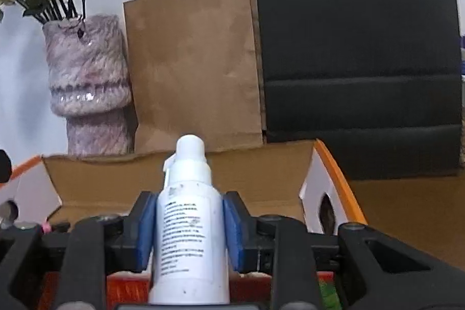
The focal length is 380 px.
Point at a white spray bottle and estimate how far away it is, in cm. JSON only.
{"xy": [189, 232], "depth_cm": 11.0}
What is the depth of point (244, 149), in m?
0.41
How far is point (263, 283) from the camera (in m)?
0.17
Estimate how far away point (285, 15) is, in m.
0.45
